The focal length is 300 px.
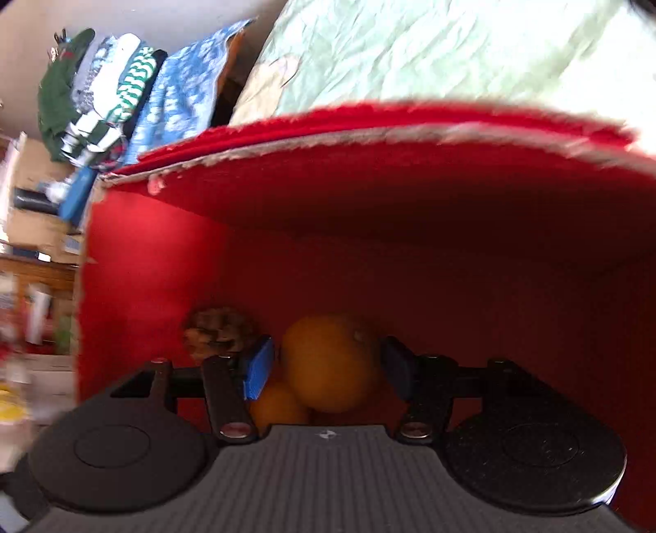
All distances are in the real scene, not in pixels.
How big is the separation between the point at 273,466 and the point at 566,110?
29.6 centimetres

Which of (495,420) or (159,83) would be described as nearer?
(495,420)

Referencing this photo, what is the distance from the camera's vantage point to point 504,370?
0.253 ft

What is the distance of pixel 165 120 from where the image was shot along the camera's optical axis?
444 millimetres

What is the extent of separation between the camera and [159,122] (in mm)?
444

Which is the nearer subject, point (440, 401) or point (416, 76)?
point (440, 401)

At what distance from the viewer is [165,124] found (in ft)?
1.461

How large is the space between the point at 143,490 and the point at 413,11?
42.9 cm

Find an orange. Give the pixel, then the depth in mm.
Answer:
(328,361), 119 mm

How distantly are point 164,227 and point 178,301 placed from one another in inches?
2.19

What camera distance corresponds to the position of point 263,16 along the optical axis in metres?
0.410

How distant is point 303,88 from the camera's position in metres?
0.301

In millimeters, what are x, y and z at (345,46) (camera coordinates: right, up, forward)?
(19, 255, 289)

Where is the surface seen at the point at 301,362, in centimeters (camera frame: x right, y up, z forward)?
(-1.1, -3.9, 12.2)

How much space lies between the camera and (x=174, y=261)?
0.643 ft

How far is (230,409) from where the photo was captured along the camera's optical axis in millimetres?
62

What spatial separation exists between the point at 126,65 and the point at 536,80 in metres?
0.583

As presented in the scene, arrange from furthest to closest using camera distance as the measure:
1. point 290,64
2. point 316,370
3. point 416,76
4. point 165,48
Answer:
point 165,48, point 290,64, point 416,76, point 316,370
